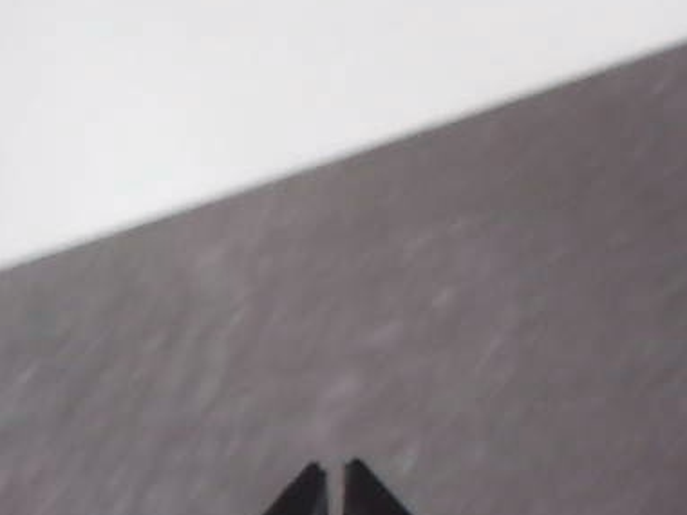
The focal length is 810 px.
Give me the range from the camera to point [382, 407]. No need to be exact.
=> 44 centimetres
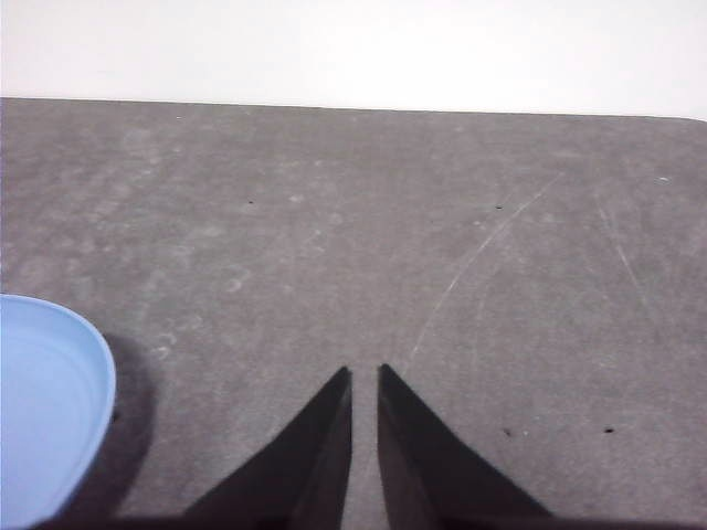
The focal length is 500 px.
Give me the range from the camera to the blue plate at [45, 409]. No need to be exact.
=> 25 centimetres
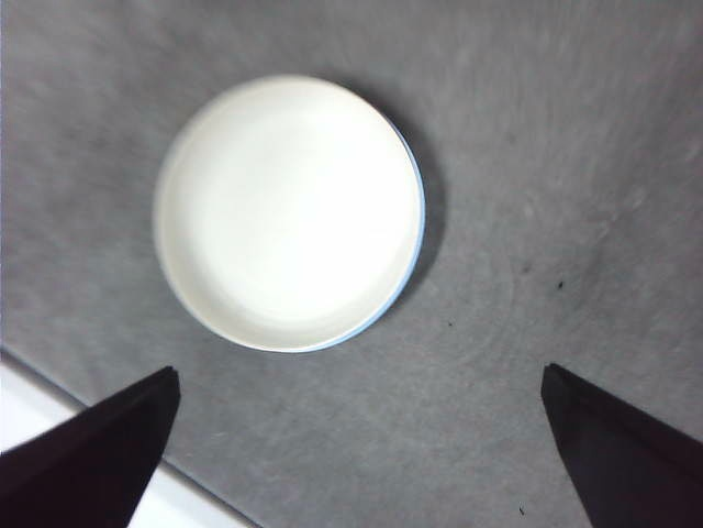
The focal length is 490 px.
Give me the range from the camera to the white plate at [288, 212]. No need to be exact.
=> 39 centimetres
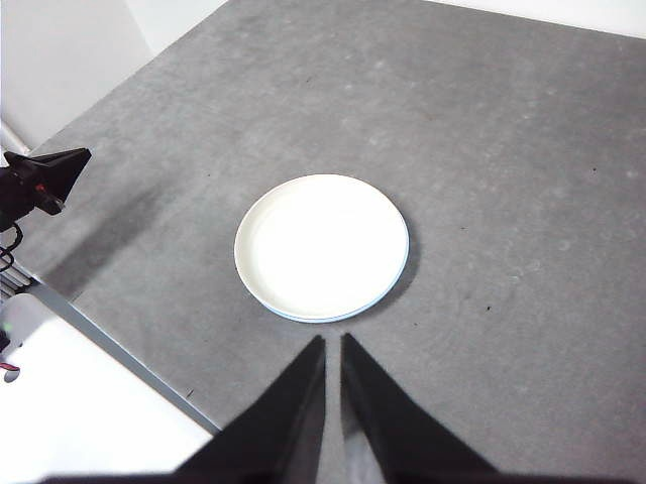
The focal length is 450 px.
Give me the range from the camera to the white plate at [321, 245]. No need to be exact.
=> 55 centimetres
